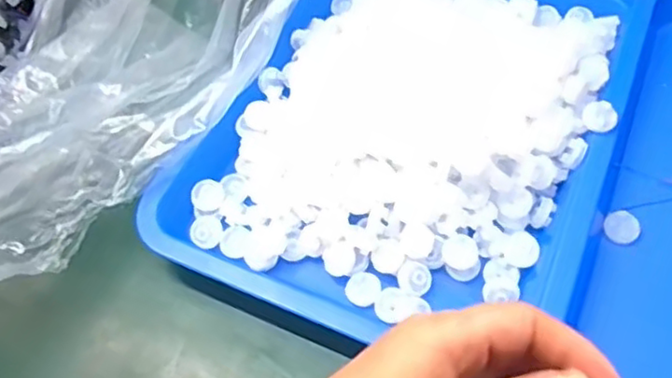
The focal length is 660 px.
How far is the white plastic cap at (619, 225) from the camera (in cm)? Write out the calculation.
Opposite edges: (602, 228), (641, 228)
Real size ≈ 2.4 cm
Size in pixels = 641 − 602 = 39 px
Distance from the camera = focal length × real size ÷ size in pixels = 660 × 2.4 ÷ 39 = 40.6 cm
